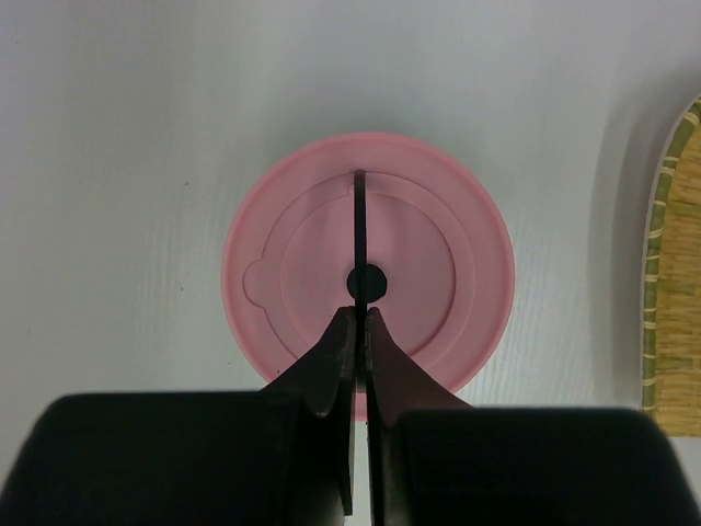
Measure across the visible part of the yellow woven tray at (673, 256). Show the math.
Actual size ≈ 16.6 cm
Edge pixels: (671, 140), (671, 433)
Size in pixels = 433 - 140 = 293 px
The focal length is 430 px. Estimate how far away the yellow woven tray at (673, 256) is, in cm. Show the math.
Distance = focal length × actual size / size in pixels = 430 × 16.6 / 293 = 24.4 cm
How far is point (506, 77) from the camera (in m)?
0.239
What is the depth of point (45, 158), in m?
0.236
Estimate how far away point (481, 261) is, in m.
0.177
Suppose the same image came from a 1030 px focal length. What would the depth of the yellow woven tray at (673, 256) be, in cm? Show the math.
Distance = focal length × actual size / size in pixels = 1030 × 16.6 / 293 = 58.4 cm
